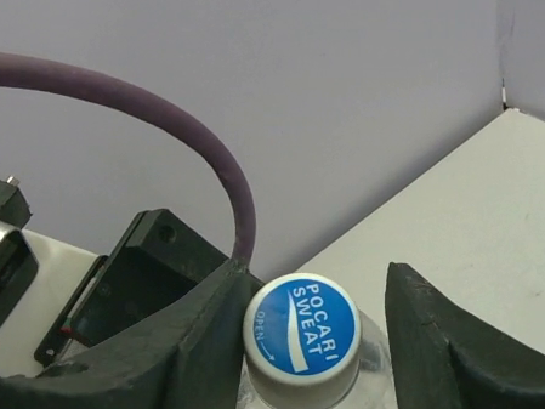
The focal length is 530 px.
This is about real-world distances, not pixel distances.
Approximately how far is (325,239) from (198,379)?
0.75m

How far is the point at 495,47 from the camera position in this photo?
833 mm

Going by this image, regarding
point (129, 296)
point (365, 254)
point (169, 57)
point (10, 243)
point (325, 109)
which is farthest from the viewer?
point (365, 254)

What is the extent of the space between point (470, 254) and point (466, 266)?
0.02 meters

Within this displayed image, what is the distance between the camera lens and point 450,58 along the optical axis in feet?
2.60

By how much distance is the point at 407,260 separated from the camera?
0.75 metres

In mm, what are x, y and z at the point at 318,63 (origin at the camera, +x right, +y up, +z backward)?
(61, 182, -679)

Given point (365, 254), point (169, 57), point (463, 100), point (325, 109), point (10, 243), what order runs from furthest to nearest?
1. point (463, 100)
2. point (365, 254)
3. point (325, 109)
4. point (169, 57)
5. point (10, 243)

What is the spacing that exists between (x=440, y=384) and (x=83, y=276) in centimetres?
18.0

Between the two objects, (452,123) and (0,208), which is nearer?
(0,208)

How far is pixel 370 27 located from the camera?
0.69 metres

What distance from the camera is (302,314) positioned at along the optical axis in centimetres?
12.9

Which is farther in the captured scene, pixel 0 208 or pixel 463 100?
pixel 463 100

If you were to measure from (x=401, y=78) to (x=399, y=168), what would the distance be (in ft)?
0.51

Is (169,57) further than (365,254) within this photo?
No

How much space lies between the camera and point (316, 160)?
751mm

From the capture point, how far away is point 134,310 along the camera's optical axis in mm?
227

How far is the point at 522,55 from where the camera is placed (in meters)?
0.81

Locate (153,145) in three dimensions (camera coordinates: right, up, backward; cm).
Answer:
(-13.4, 6.8, -62.0)

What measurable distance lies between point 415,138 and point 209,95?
369mm

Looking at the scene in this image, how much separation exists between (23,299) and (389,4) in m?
0.62

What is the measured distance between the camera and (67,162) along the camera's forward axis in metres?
0.58

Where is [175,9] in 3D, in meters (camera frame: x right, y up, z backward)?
(-0.099, 0.204, -0.560)
